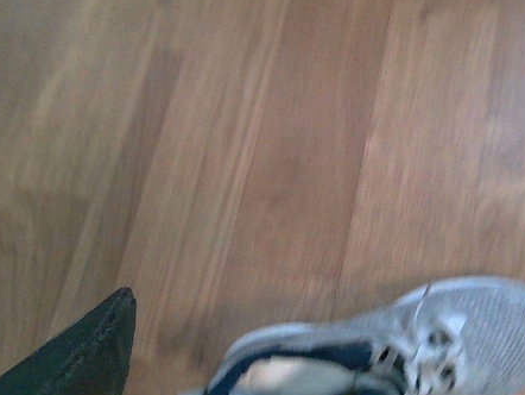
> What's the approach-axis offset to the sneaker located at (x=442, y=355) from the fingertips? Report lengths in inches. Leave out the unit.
6.6
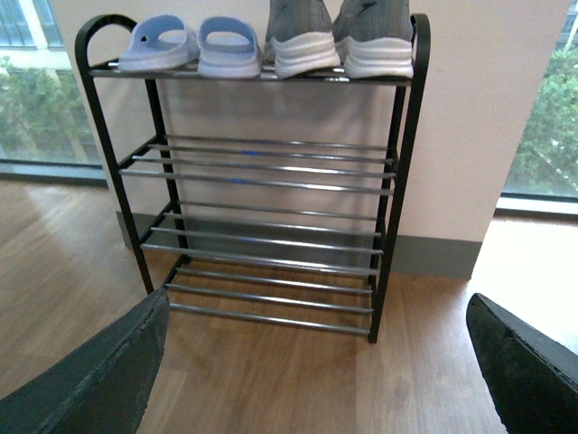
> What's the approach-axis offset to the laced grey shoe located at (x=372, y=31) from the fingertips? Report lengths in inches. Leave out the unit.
15.9
